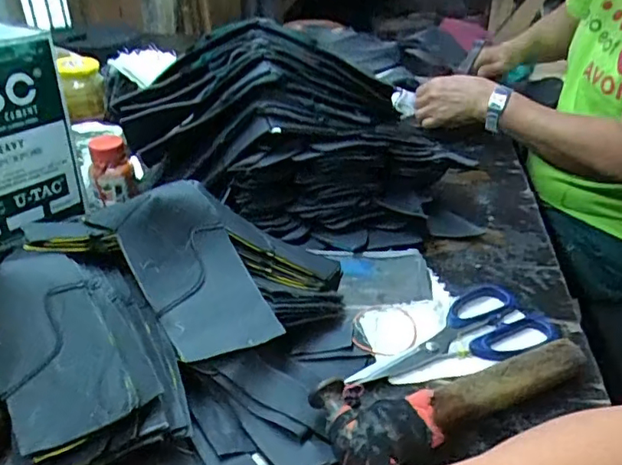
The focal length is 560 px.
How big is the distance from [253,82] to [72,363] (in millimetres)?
368

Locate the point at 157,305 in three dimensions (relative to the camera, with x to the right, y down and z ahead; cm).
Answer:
(-12.3, 5.9, 45.1)

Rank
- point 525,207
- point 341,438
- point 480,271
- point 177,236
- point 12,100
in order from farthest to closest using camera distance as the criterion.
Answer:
1. point 525,207
2. point 480,271
3. point 12,100
4. point 177,236
5. point 341,438

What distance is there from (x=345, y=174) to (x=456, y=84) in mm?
320

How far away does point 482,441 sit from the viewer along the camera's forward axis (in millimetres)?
411

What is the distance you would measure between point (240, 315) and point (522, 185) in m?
0.484

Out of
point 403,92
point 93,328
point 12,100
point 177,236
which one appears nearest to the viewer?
point 93,328

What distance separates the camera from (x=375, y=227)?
64.1 centimetres

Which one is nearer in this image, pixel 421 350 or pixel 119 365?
pixel 119 365

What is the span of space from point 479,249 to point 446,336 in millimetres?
177

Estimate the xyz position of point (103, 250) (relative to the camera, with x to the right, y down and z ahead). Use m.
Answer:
(-0.176, 0.015, 0.479)

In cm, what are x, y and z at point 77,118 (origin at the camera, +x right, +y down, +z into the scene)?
(-34.3, -16.7, 82.9)

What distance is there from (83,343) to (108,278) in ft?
0.236

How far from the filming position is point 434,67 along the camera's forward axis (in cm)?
124.2

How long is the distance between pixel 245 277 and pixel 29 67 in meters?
0.302

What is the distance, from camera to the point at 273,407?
421 millimetres

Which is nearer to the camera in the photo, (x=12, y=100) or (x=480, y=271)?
(x=12, y=100)

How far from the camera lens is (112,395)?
0.376 metres

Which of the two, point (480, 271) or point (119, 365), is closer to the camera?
point (119, 365)

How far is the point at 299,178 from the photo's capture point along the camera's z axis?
0.639m

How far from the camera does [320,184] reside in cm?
63.8

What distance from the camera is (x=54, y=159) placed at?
587mm

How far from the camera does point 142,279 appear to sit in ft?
1.504
